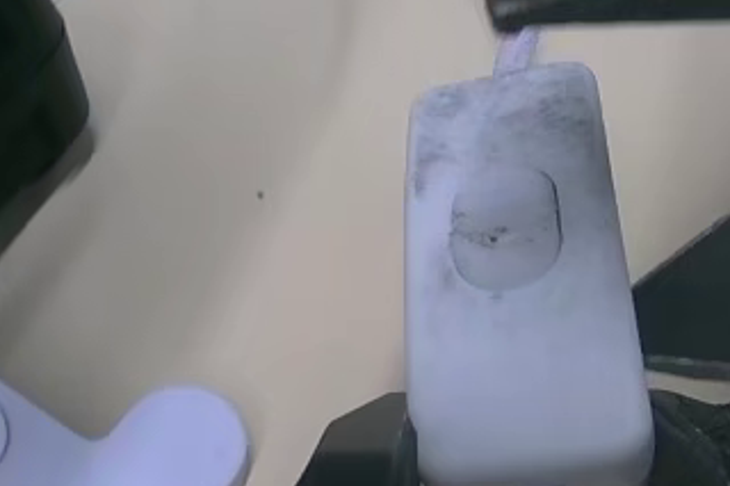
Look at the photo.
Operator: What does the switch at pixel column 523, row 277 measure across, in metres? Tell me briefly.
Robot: The switch at pixel column 523, row 277 is roughly 0.012 metres across.
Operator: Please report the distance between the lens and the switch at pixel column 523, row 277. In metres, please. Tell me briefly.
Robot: The switch at pixel column 523, row 277 is at a depth of 0.100 metres.
